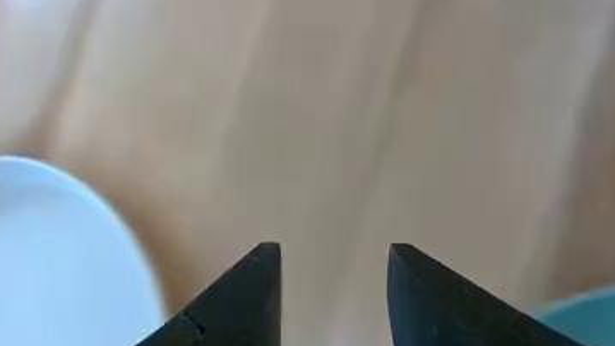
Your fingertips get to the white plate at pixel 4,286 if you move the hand 154 millimeters to the left, 92 millimeters down and 143 millimeters forward.
